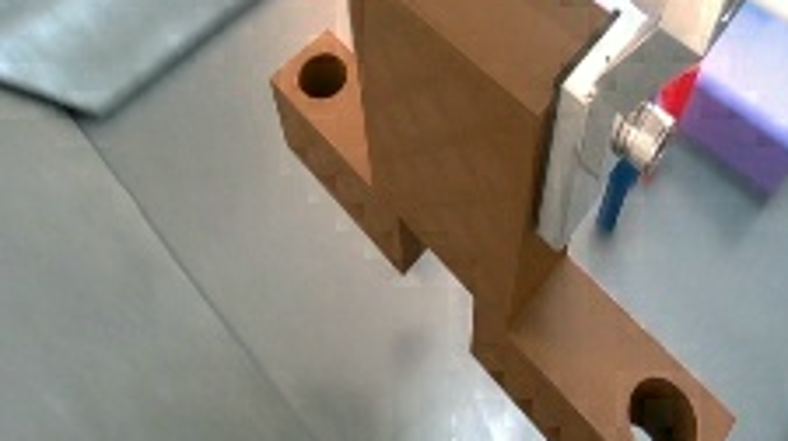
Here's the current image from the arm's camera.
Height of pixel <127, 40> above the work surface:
1.0 inches.
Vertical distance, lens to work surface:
14.3 inches.
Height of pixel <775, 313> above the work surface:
0.0 inches.
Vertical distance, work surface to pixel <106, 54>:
1.0 inches.
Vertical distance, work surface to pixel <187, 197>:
0.0 inches.
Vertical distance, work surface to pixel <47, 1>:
2.5 inches.
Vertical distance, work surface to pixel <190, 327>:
1.1 inches.
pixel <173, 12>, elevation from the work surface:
0.9 inches.
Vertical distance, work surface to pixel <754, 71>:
2.1 inches.
